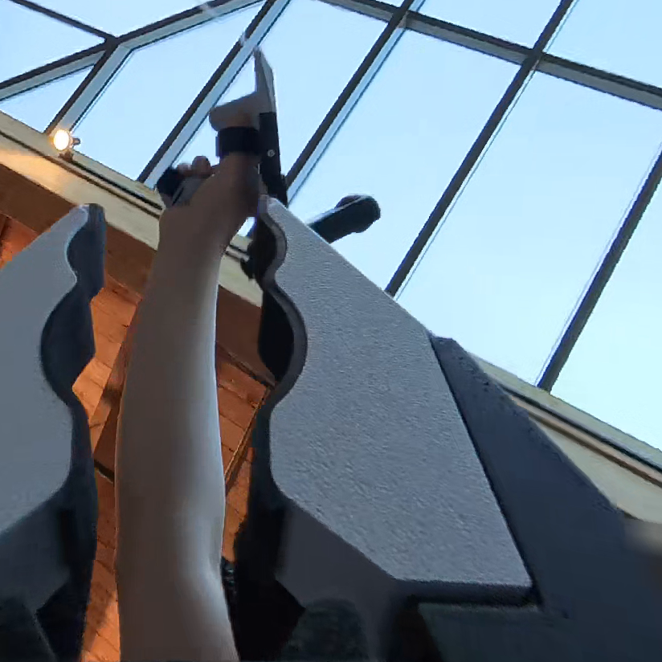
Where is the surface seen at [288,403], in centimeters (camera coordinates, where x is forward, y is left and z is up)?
(8.5, 0.7, -0.9)

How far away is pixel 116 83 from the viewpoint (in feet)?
14.12

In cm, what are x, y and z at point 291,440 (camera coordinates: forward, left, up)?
(8.1, 0.6, -1.3)

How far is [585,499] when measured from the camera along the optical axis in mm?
81

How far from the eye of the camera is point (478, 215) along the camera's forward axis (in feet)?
12.76

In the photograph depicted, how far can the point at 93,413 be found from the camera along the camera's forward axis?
11.085 feet

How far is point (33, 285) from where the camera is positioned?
0.10m

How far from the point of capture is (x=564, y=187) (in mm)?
3920

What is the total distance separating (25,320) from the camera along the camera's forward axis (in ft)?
0.29

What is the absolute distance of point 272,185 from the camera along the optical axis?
53.9 cm

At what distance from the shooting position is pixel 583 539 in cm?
7.7
